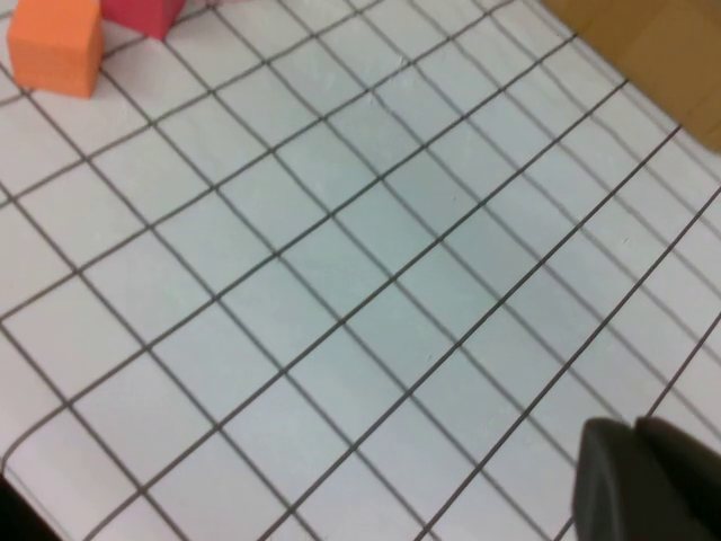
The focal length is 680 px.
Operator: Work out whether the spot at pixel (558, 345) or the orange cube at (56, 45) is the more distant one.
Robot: spot at pixel (558, 345)
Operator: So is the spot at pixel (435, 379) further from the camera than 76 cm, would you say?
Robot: no
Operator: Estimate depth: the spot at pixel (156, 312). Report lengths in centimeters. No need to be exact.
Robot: 31
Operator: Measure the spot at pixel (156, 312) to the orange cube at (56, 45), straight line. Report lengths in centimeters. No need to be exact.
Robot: 13
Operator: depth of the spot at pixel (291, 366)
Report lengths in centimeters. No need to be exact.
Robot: 32
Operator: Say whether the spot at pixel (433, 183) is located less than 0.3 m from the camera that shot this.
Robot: no
